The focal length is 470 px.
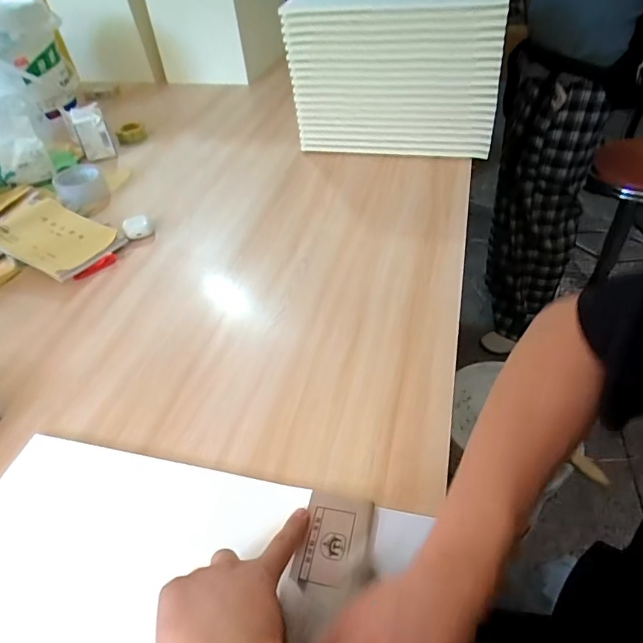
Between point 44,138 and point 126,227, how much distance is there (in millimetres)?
473

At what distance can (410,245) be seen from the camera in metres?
0.80

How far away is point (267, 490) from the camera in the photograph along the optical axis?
0.45 meters

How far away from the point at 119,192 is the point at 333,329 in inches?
22.42

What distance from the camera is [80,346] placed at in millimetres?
610

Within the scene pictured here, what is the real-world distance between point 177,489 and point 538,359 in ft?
1.17

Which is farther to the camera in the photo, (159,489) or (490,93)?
(490,93)

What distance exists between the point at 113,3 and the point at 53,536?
1.38m

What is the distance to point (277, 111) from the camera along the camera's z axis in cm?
125.8

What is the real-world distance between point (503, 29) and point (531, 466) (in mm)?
709

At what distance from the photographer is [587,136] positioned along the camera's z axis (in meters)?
1.18

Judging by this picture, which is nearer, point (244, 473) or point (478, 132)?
point (244, 473)

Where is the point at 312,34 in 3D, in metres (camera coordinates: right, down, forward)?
(-0.015, -0.497, 0.806)

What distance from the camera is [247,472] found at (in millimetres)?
463

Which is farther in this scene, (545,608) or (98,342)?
(98,342)

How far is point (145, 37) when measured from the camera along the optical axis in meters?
1.34

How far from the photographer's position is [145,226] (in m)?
0.79

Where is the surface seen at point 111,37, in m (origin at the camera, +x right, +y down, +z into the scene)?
(-0.611, -0.825, 1.352)

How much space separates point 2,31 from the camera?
3.185ft

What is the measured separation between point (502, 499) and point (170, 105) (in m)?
1.33

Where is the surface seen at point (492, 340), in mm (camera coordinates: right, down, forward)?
(547, 61, 1486)

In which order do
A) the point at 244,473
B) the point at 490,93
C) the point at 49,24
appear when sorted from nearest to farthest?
1. the point at 244,473
2. the point at 490,93
3. the point at 49,24

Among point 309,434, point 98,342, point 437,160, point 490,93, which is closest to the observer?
point 309,434
